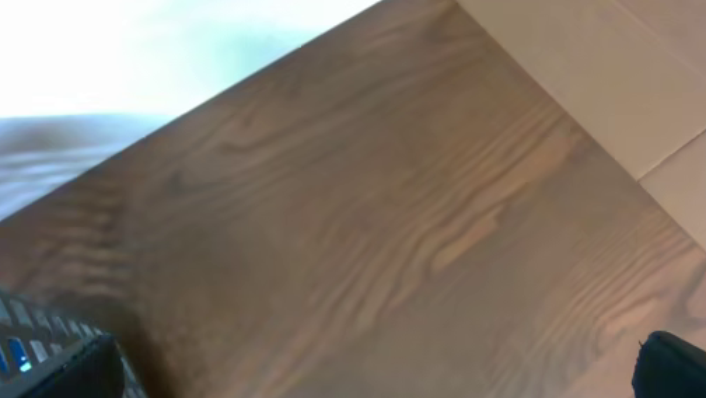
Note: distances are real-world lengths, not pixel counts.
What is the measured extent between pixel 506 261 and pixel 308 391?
263mm

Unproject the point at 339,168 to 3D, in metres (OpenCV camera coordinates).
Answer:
(-0.015, -0.037, 0.569)

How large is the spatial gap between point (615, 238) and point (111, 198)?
609 mm

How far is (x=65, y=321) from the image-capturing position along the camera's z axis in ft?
1.308

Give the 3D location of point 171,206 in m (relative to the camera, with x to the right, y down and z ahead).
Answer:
(-0.216, 0.010, 0.561)

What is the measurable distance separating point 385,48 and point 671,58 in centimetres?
34.4

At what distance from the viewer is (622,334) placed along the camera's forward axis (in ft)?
1.579

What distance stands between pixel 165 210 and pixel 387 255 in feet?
0.886

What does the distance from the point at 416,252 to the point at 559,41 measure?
30.5 cm

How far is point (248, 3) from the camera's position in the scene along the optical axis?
52.3cm

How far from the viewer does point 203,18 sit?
1.652 ft

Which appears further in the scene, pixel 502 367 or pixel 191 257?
pixel 191 257

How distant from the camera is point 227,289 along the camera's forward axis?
52.2 centimetres

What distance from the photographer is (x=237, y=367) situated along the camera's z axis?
49.2cm

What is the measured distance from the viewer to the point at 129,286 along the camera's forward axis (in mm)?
530

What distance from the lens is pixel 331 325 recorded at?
1.648 feet

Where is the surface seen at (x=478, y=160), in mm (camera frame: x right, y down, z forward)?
(159, -48, 564)

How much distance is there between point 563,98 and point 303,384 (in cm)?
47.3

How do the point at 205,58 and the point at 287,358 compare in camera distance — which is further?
the point at 205,58

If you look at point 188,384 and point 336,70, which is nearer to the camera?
point 188,384

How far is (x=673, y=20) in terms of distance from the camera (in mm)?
396
